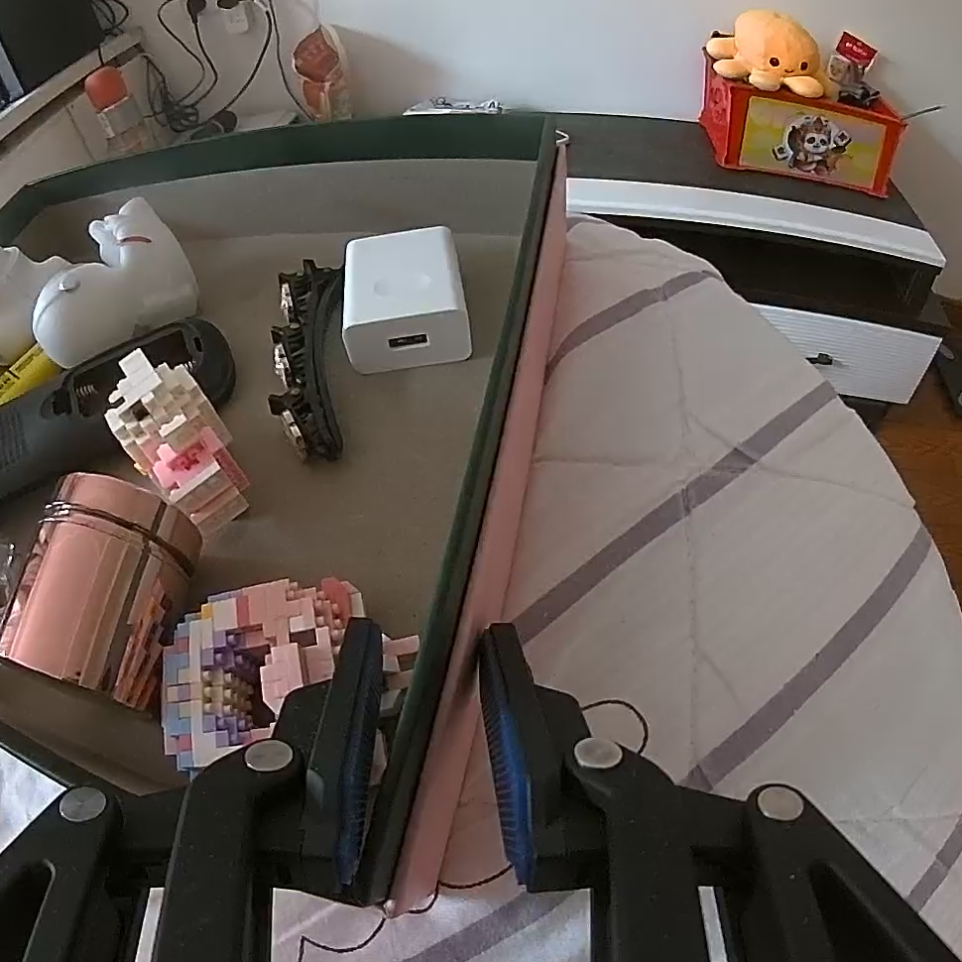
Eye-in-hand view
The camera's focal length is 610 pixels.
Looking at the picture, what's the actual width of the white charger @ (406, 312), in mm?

38

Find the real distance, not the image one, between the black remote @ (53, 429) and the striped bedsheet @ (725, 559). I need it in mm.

212

